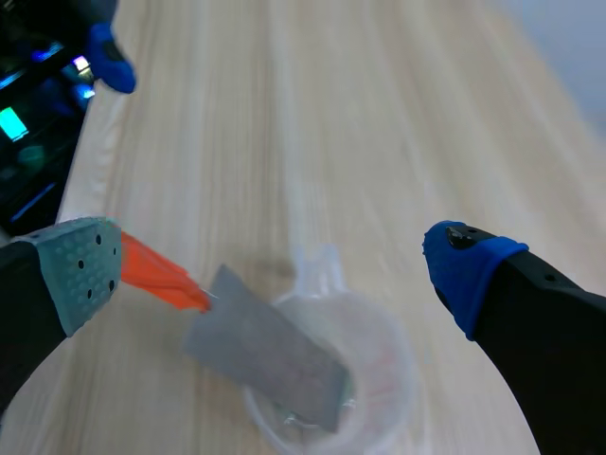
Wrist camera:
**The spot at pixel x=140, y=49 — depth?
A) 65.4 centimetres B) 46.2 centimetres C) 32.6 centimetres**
B

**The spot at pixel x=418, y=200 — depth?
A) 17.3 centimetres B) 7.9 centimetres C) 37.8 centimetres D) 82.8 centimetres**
C

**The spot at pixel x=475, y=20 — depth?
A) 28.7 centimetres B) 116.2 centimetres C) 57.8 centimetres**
C

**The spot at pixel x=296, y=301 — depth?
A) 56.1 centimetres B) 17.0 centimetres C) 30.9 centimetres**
C

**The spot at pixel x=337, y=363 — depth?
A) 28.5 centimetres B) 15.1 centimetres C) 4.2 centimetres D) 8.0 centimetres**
A

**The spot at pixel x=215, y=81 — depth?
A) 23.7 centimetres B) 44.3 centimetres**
B

